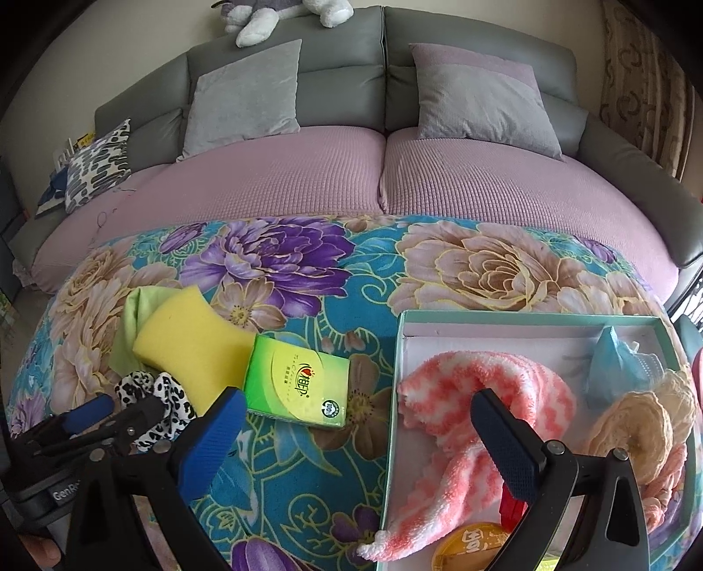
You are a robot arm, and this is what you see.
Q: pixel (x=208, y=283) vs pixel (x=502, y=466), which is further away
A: pixel (x=208, y=283)
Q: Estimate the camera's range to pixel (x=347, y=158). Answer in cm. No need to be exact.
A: 46
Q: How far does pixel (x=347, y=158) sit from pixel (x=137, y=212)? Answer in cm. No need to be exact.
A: 47
